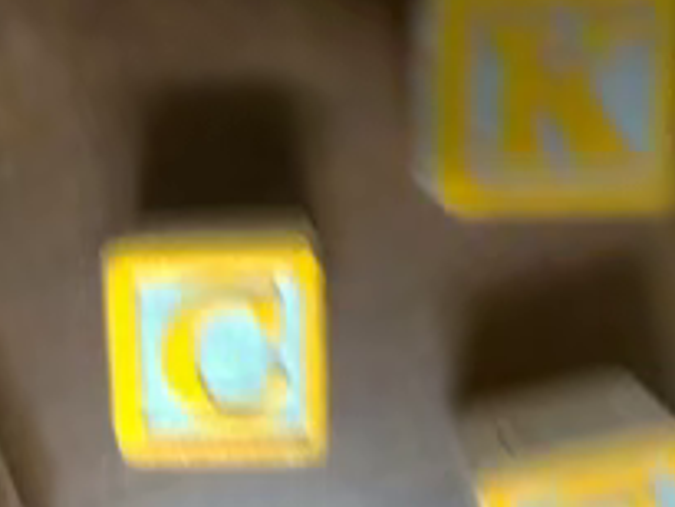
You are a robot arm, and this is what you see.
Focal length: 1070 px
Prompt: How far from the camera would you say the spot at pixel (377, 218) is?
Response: 176 millimetres

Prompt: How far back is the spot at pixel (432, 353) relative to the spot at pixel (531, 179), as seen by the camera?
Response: 35 millimetres

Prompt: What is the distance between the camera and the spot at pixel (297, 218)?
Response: 175 millimetres

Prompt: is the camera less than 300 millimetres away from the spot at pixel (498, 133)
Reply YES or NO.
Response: YES

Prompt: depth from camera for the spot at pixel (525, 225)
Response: 176 millimetres

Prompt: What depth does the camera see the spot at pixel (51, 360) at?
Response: 177 millimetres

